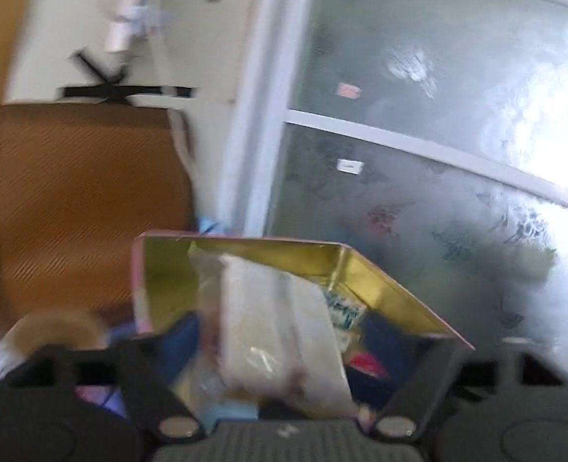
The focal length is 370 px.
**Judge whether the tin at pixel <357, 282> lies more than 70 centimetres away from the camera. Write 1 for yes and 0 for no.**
0

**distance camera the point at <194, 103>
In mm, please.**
around 563 millimetres

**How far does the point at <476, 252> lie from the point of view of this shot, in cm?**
around 43.9 centimetres

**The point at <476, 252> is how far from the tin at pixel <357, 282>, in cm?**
around 17.2 centimetres

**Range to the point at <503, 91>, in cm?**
around 38.6 centimetres

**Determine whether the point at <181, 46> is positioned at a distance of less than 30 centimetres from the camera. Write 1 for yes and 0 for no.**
0

